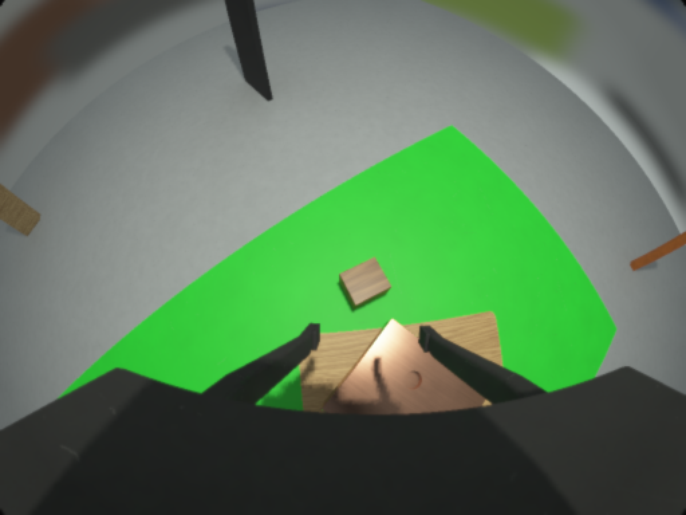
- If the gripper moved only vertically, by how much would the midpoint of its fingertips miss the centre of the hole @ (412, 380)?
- 0.08 m
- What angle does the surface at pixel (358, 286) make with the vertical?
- 90°
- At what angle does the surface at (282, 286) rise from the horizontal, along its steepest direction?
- 0°
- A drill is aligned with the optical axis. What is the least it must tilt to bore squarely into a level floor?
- 21°
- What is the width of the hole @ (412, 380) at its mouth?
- 0.02 m
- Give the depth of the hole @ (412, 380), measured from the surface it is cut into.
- 0.01 m
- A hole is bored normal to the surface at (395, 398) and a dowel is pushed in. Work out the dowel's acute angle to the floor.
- 90°
